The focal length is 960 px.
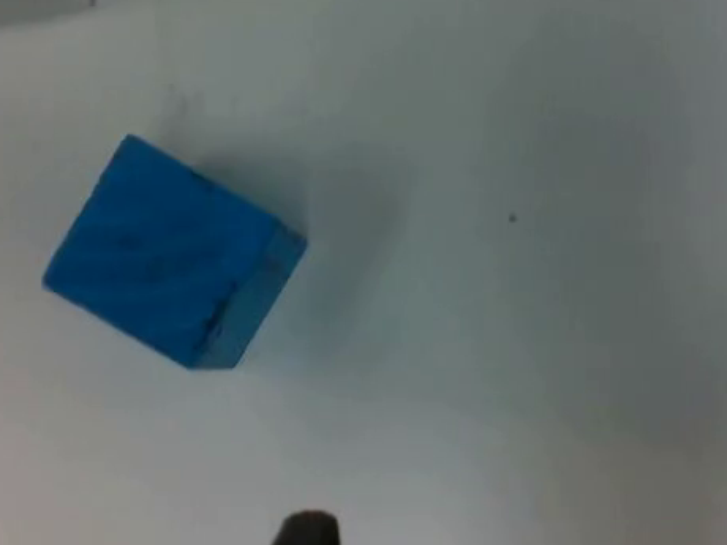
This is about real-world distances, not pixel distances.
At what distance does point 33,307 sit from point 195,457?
72 mm

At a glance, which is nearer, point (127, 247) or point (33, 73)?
point (127, 247)

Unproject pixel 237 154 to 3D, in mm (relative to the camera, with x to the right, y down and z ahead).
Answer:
(-41, -38, 316)

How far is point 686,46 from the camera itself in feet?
1.001

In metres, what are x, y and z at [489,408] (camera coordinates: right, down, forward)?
(0.039, 0.042, 0.298)

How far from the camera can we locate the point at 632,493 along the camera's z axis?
291 millimetres

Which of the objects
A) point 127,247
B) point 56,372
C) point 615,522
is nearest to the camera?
point 127,247

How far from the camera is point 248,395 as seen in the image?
1.005 feet

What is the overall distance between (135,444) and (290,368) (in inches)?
2.18

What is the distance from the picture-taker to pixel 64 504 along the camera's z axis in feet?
1.012

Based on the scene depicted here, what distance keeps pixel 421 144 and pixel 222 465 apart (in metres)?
0.121

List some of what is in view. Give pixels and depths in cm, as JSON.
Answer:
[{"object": "blue block", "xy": [169, 274], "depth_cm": 26.3}]

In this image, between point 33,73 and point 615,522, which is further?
point 33,73

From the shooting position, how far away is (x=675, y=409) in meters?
0.292

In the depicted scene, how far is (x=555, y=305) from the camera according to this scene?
0.300 metres

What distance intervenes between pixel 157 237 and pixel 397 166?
0.278 ft

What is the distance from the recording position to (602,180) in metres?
0.303

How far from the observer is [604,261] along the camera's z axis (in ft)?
0.983
